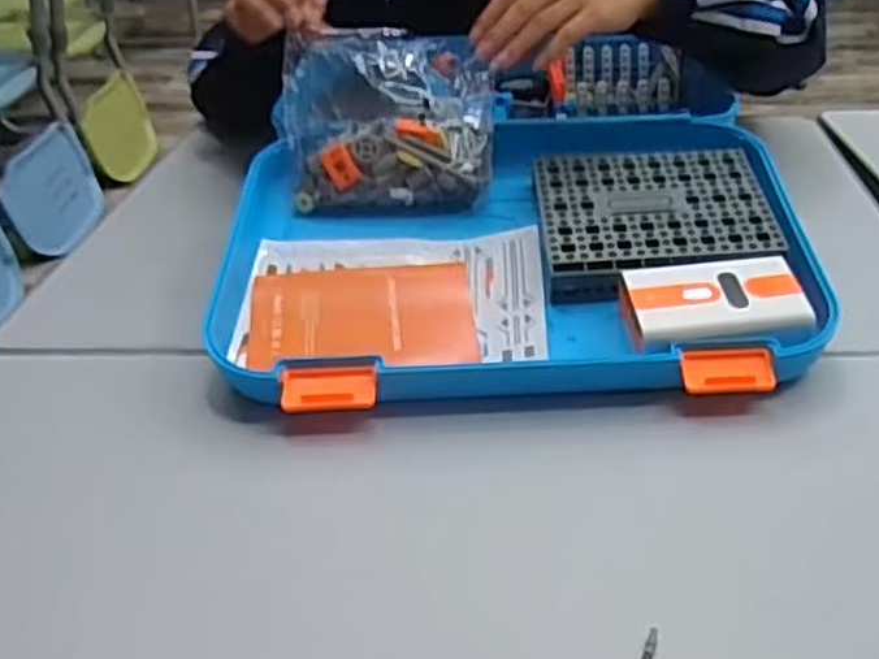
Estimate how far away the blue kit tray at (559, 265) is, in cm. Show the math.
Endpoints: (204, 316), (834, 288)
Physical size: about 45.5 cm
Apparent size = sqrt((834 - 204)^2 + (316 - 288)^2) = 631 px
Focal length: about 950 px
Distance = focal length * physical size / apparent size = 950 * 45.5 / 631 = 68.5 cm
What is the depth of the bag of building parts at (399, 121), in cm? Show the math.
Endpoints: (277, 121), (494, 121)
Physical size: about 16.6 cm
Apparent size = 494 - 277 = 217 px
Distance = focal length * physical size / apparent size = 950 * 16.6 / 217 = 72.7 cm
